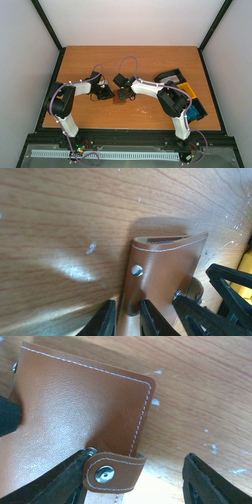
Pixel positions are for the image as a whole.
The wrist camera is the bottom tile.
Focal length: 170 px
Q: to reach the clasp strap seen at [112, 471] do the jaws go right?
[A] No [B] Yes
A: [A]
